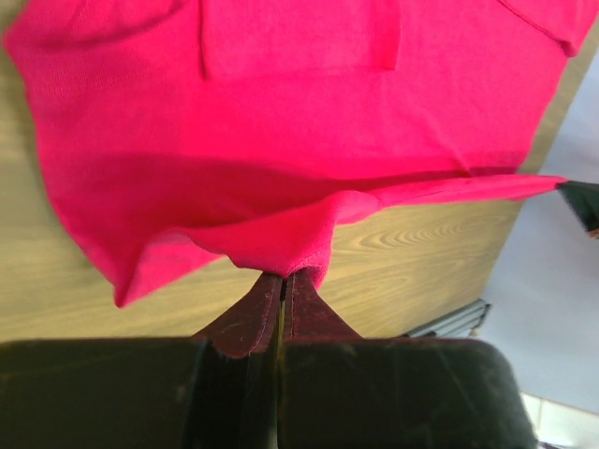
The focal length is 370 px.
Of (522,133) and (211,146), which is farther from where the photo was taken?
(522,133)

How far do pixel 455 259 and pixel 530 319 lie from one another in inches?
12.08

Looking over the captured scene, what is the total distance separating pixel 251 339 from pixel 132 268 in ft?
0.619

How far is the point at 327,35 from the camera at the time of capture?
25.6cm

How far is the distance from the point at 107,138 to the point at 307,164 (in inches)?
5.92

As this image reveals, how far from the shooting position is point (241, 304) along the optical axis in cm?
9.8

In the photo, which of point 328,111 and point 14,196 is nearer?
point 14,196

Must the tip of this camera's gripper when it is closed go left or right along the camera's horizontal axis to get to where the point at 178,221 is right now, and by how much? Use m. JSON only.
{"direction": "left", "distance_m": 0.078}

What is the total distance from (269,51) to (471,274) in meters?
0.612

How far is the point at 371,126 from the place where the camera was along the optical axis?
330mm

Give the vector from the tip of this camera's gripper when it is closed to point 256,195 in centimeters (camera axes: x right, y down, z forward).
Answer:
(-2.9, -4.3, 13.1)

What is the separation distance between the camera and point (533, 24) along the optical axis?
436 mm

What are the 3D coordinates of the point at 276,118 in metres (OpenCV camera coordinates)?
(-0.018, -0.080, 0.262)

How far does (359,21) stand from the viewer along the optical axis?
0.269m

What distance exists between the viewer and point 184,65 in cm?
20.5

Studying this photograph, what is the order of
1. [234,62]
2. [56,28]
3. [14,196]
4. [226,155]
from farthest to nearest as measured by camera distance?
[226,155] → [234,62] → [14,196] → [56,28]

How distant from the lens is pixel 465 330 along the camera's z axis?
0.826 m

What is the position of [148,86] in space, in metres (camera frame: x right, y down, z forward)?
(-0.084, -0.078, 0.198)

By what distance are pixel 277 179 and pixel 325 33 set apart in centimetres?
10.9

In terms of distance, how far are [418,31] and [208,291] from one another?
28.7 centimetres

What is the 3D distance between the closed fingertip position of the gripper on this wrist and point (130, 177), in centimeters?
12.6

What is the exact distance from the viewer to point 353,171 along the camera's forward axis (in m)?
0.340

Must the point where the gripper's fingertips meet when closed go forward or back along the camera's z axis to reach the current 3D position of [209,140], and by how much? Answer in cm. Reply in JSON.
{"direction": "forward", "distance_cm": 8.6}

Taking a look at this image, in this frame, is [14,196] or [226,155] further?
[226,155]

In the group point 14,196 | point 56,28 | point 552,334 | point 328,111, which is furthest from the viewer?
point 552,334

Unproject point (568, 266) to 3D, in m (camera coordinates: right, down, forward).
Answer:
(0.512, 0.070, 0.696)

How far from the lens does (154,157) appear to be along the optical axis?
0.219 m
